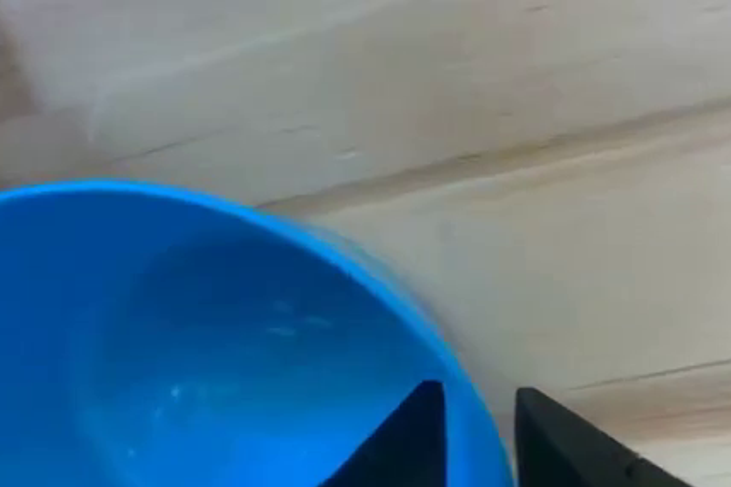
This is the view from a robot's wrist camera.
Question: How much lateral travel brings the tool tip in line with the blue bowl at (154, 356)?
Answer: My estimate is 7.5 centimeters to the left.

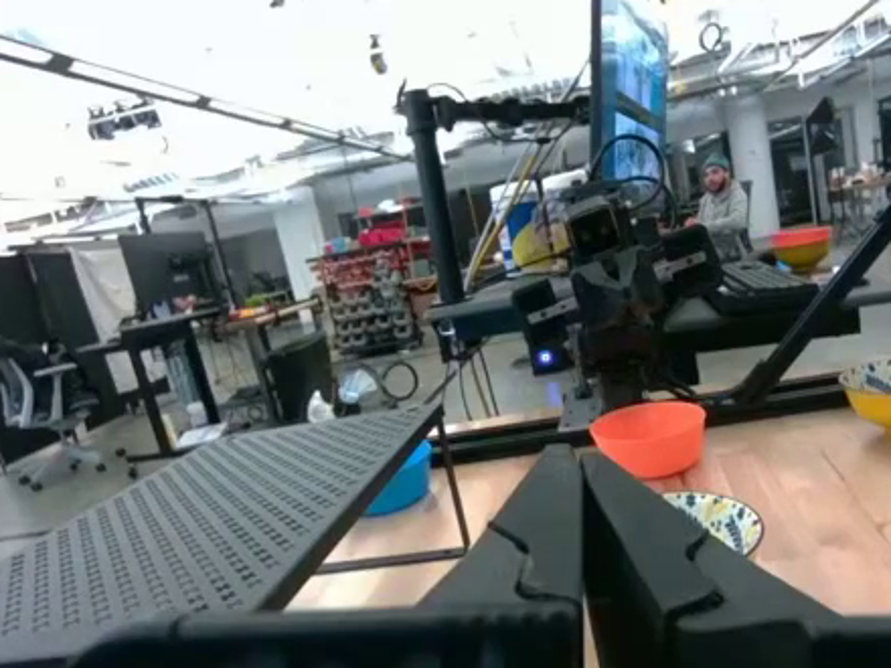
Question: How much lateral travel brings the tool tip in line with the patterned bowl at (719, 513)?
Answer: My estimate is 11.5 centimeters to the right.

